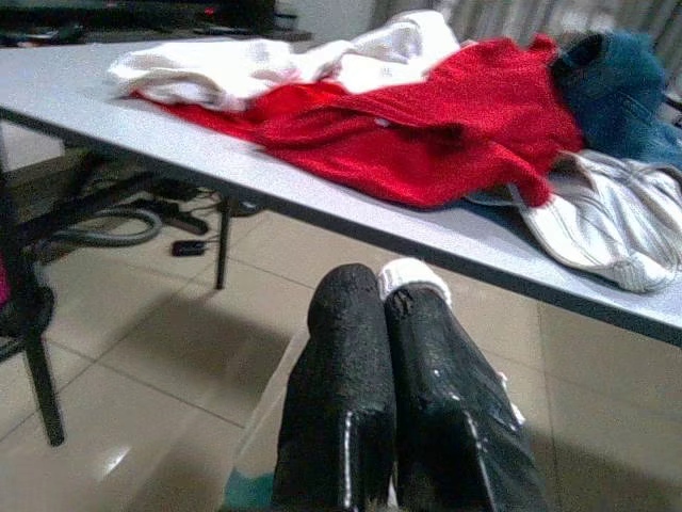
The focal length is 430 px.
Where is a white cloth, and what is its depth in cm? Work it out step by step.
Pixel: (221, 75)
Endpoints: (116, 88), (457, 44)
Size in the image = sqrt((457 - 116)**2 + (88 - 44)**2) = 344 px
Physical size ~ 40.3 cm
Depth = focal length * physical size / size in the image = 430 * 40.3 / 344 = 50.4 cm
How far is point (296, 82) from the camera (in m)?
0.50
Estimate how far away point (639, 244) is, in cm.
35.3
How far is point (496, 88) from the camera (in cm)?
41.1
